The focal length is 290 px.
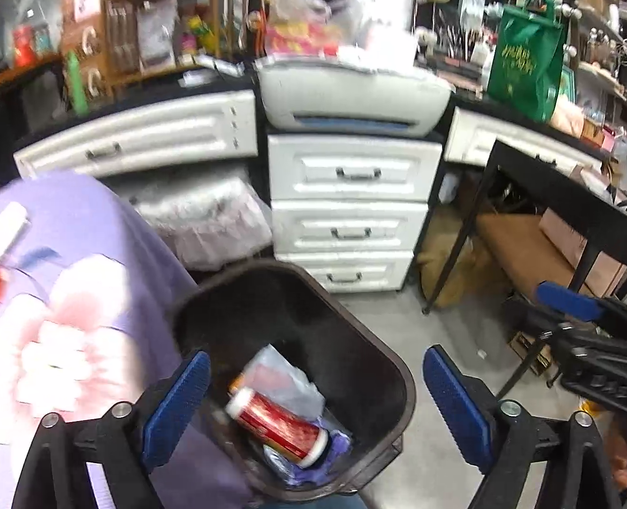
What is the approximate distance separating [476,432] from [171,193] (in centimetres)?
80.6

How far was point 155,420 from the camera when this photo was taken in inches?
2.50

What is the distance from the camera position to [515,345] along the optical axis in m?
0.86

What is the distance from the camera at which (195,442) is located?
153mm

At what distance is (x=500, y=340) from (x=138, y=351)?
1.14 metres

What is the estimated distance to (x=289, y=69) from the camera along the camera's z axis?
0.47m

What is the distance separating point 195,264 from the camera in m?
0.77

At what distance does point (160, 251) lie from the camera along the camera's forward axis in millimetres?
345

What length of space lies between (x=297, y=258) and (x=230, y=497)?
71.1cm

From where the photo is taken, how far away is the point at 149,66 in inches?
23.75

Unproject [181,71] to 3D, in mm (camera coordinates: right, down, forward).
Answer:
(-354, -500, 610)

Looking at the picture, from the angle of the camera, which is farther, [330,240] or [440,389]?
[330,240]

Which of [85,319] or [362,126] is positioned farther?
[362,126]

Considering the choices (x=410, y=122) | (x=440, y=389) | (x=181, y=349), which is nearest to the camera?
(x=440, y=389)

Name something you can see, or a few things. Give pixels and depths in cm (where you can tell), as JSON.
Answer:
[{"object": "printer", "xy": [354, 95], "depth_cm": 51.6}, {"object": "clear plastic bag", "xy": [283, 378]}, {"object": "dark trash bin", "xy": [392, 378], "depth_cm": 30.3}, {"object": "purple-covered table", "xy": [80, 246], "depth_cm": 17.9}, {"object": "red can", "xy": [278, 426], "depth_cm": 40.1}]

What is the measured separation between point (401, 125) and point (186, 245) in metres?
0.61

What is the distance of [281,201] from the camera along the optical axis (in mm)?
723

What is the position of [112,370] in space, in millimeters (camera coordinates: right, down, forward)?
(-102, 57, 113)
